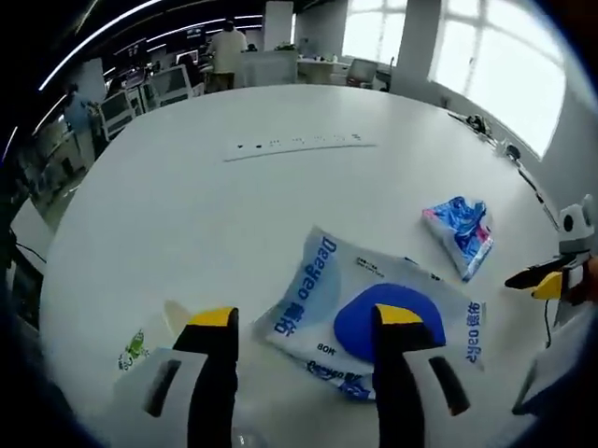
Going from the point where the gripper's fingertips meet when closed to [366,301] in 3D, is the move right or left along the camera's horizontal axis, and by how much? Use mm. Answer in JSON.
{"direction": "right", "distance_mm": 54}

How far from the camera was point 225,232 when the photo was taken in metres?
0.197

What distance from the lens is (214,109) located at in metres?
0.461

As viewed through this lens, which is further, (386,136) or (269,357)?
(386,136)

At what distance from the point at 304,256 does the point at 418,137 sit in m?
0.480

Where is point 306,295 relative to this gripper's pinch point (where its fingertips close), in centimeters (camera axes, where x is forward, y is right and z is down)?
(2.3, 0.4, 0.7)

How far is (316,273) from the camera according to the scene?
0.155m

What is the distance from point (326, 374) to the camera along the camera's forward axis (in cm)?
11.3

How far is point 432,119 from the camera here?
622 millimetres

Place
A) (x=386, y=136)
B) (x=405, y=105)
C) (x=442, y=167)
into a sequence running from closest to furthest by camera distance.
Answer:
(x=442, y=167) < (x=386, y=136) < (x=405, y=105)

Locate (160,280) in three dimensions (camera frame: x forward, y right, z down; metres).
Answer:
(0.152, -0.146, 0.059)

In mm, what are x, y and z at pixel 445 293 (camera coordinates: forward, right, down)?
(155, 144, 74)

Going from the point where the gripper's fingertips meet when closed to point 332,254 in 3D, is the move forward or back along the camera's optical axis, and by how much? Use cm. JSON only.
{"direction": "forward", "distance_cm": 4.4}

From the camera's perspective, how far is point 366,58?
2582 mm

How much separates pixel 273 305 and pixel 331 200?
14.2 centimetres

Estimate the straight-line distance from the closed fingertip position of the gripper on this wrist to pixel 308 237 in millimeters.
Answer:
55

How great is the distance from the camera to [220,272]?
0.168 m

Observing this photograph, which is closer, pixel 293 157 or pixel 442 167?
pixel 293 157

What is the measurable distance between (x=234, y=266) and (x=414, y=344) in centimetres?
15.9

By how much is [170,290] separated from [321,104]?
0.578 metres

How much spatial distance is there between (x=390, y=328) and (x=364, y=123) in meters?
0.469

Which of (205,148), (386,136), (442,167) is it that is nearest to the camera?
(205,148)

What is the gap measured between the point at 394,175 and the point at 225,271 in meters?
0.277

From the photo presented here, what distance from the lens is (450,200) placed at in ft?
0.855

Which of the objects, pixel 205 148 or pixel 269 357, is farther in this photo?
pixel 205 148

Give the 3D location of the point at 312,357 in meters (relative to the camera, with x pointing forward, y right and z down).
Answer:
(0.120, 0.005, 0.100)

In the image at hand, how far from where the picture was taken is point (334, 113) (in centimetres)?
45.8
